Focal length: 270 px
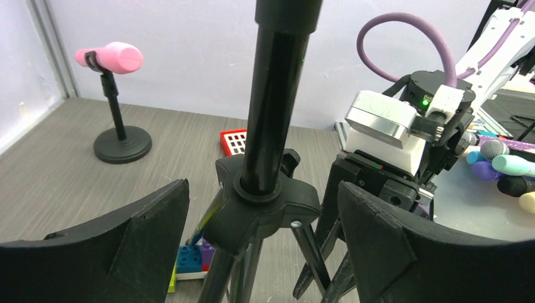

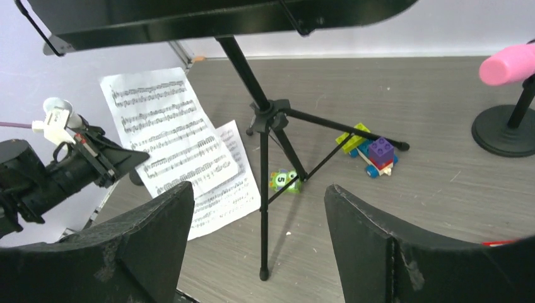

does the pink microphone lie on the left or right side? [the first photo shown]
Left.
